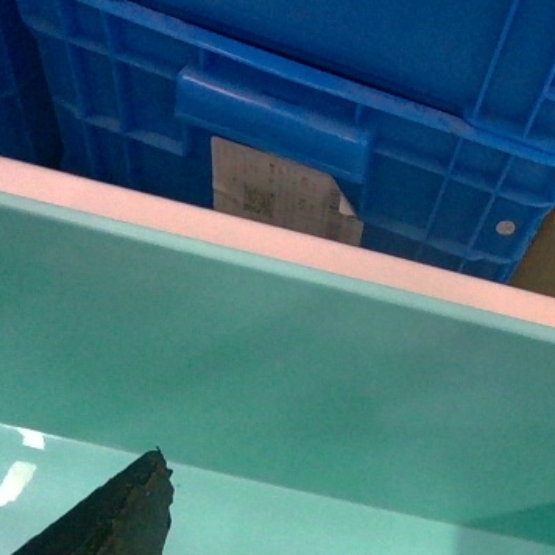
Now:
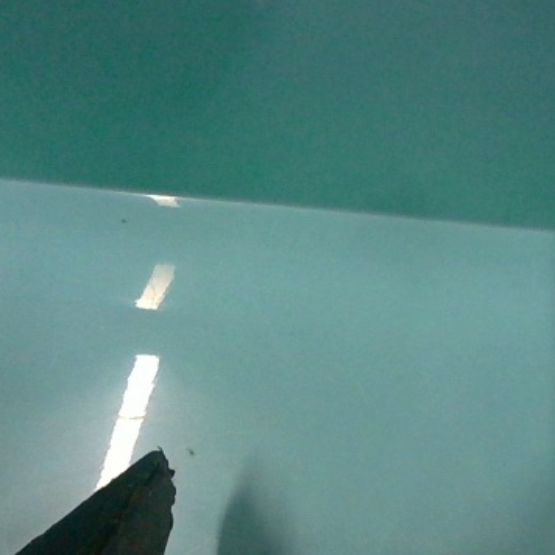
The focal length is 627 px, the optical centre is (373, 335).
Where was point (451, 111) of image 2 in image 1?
[409, 456]
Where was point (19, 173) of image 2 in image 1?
[108, 441]
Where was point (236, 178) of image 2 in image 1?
[264, 468]
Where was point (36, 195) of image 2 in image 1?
[116, 457]
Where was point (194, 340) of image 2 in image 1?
out of view
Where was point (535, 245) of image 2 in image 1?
[446, 532]
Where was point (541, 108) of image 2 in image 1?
[459, 462]
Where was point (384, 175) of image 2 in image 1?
[360, 480]
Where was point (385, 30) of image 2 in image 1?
[384, 418]
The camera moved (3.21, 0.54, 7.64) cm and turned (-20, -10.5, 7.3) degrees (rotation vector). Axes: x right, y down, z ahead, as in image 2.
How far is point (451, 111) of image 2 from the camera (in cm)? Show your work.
Match in image 1: (409, 456)
Lens distortion: small
Corrected for the turn = (409, 456) rotated by (20, 10.5, -7.3) degrees = (529, 222)
Parallax in y = 222 - 111 = 111 px
Pixels from centre = 222 - 335 = -113 px
Depth = (focal length * move down - pixels from centre * move ahead) / parallax = (627 * 0.54 - (-113) * 7.64) / 111 = (338.58 - (-863.32)) / 111 = 1201.9 / 111 = 10.8 cm
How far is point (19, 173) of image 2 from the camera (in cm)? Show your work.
Match in image 1: (108, 441)
Lens distortion: small
Corrected for the turn = (108, 441) rotated by (20, 10.5, -7.3) degrees = (237, 244)
Parallax in x = 237 - 19 = 218 px
Pixels from centre = 237 - 373 = -136 px
Depth = (focal length * move right - pixels from centre * move ahead) / parallax = (627 * 3.21 - (-136) * 7.64) / 218 = (2012.67 - (-1039.04)) / 218 = 3051.71 / 218 = 14.0 cm
